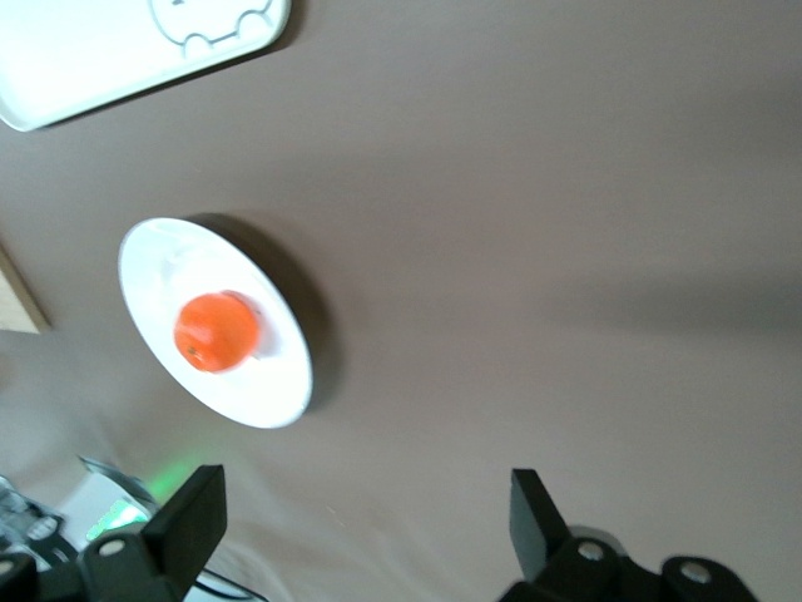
If I pad the canvas so the orange at pixel column 216, row 332 ends up centred, which side needs the extra padding, right or left?
Options: right | left
left
If a plan requires the orange at pixel column 216, row 332 to be left of the gripper in the camera view, is that requirement met?
Options: yes | no
yes
Which side should I shove the plate at pixel column 173, row 260 from, right or left, so it slides out of the frame across the closer side edge?
Options: right | left
right
